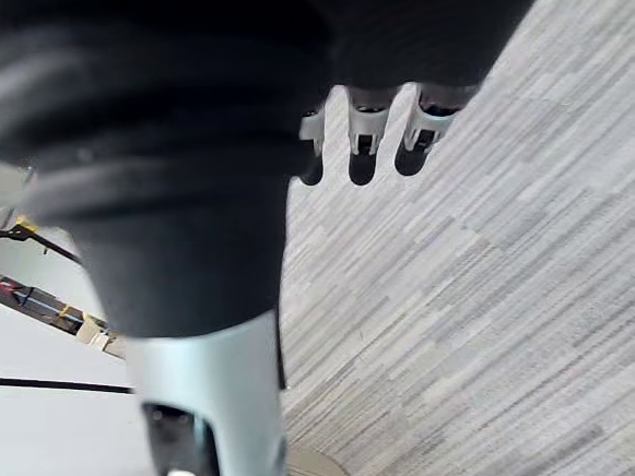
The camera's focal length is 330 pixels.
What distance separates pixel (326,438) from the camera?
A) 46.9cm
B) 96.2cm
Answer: B)
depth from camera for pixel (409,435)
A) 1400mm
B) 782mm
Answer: B)
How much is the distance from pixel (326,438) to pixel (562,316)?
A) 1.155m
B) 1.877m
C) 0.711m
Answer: C)
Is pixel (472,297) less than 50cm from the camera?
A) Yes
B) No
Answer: B)
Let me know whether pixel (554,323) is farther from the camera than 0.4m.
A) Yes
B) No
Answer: A)
